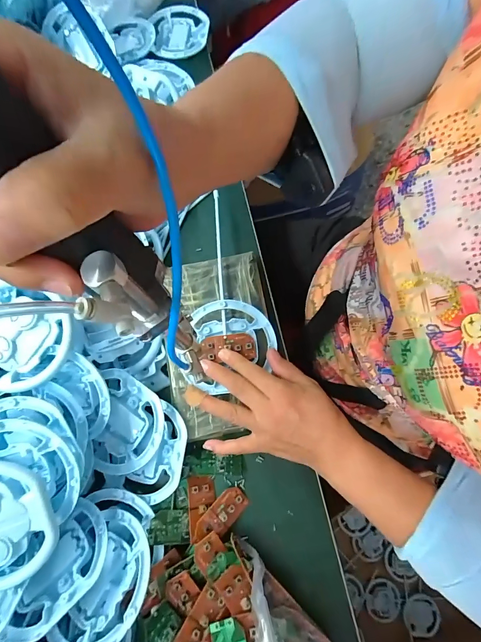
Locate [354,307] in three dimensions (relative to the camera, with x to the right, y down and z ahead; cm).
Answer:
(12.0, -1.4, 34.7)

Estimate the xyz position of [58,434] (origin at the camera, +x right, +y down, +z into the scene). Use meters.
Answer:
(-0.158, 0.099, 0.288)

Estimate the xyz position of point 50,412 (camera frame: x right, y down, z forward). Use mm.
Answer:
(-166, 80, 288)

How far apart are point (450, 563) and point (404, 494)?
53mm

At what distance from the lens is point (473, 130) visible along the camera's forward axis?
0.601 feet

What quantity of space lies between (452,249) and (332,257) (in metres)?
0.272

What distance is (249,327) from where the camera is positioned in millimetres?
366

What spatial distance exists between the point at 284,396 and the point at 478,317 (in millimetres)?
172

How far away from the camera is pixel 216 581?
0.301 metres

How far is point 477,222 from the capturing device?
18.7cm

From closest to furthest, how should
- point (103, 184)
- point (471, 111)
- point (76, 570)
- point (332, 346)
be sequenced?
point (103, 184) < point (471, 111) < point (76, 570) < point (332, 346)

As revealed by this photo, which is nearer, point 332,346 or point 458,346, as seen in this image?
point 458,346

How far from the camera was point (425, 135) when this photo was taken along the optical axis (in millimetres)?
206

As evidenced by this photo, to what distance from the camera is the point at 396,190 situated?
22.4 cm

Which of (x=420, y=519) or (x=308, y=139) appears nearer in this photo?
(x=308, y=139)

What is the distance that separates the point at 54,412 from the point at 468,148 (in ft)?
1.170

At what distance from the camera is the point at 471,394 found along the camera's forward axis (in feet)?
0.624

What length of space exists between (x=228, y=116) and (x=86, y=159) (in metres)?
0.107

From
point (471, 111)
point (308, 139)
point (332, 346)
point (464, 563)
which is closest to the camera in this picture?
point (471, 111)

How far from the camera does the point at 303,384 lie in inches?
12.88

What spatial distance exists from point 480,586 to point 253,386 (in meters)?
0.227

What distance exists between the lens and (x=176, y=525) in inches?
12.94

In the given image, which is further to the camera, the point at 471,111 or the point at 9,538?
the point at 9,538
